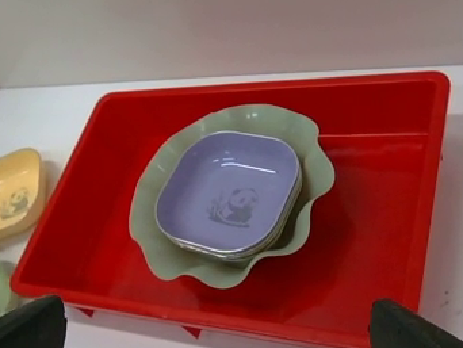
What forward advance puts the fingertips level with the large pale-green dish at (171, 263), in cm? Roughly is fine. 25
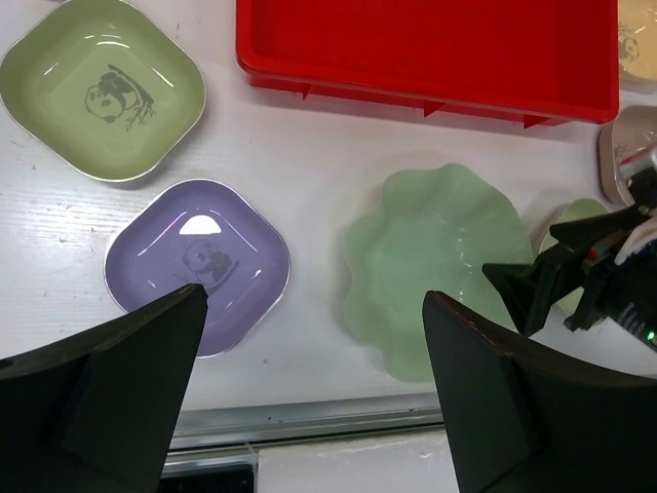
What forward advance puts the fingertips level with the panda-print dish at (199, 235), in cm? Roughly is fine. 18
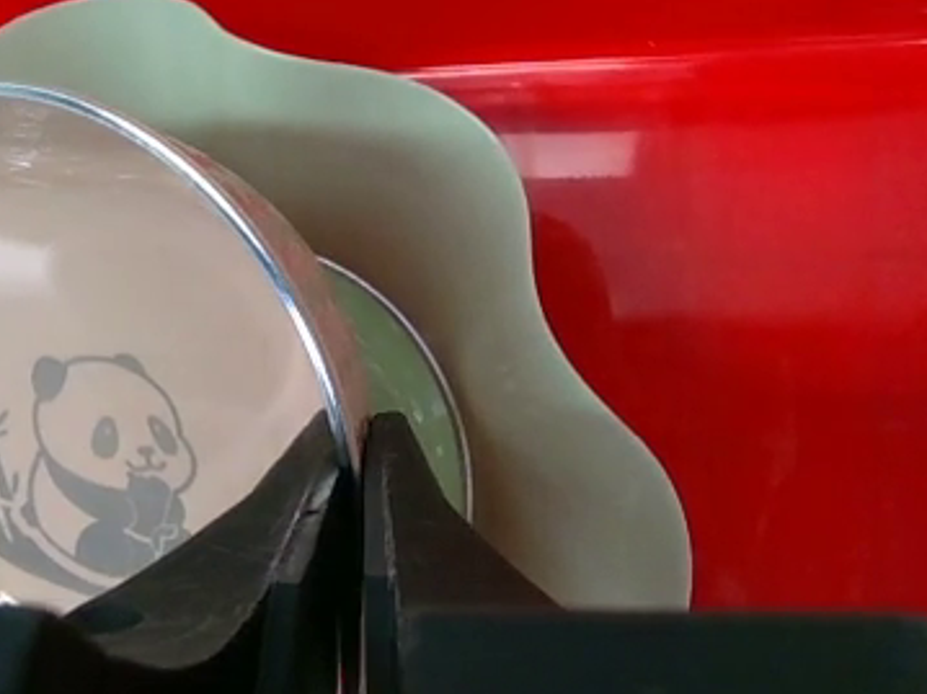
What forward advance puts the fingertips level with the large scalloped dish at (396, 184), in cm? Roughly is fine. 5
